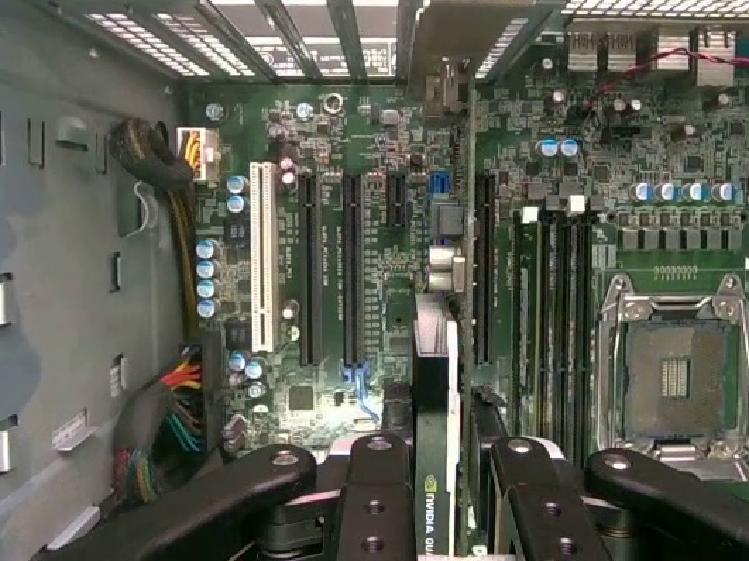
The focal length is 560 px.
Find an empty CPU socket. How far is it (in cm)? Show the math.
Location: (674, 372)
Endpoints: (677, 295), (677, 441)
Size in the image = 441 - 295 = 146 px
Real size ≈ 7.3 cm
Distance from the camera = focal length × real size / size in the image = 560 × 7.3 / 146 = 28.0 cm
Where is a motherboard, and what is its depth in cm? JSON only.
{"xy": [385, 165], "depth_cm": 26.3}
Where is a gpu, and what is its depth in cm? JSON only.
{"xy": [437, 378], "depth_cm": 13.3}
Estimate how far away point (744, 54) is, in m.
0.255
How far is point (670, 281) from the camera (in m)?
0.270
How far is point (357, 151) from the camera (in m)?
0.262
